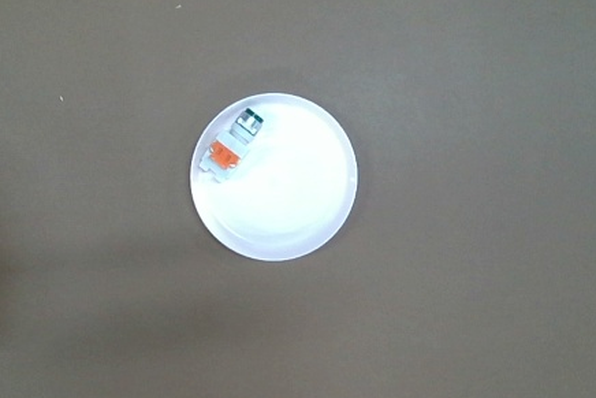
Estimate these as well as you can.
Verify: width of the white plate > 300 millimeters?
nope
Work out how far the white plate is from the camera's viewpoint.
601 millimeters
